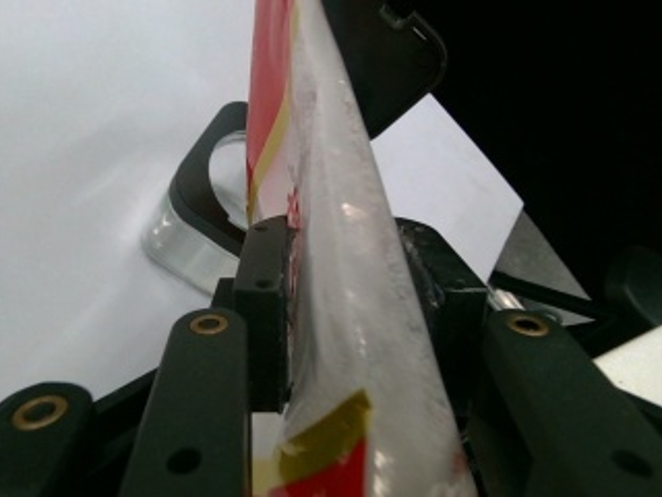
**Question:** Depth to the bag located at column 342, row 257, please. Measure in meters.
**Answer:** 0.080 m

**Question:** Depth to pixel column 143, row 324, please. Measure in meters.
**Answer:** 0.245 m

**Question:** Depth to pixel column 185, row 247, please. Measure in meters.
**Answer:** 0.233 m

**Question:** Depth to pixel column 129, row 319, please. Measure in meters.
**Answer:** 0.241 m

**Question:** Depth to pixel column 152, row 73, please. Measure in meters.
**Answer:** 0.294 m

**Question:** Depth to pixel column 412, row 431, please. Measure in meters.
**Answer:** 0.066 m

